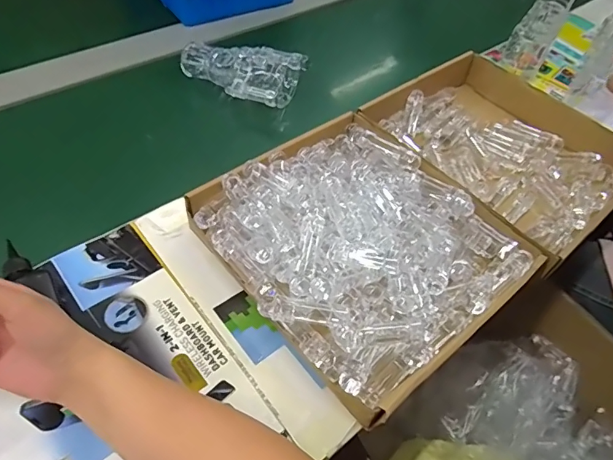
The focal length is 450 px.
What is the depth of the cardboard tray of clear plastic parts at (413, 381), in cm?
49.9
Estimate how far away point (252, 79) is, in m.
0.67
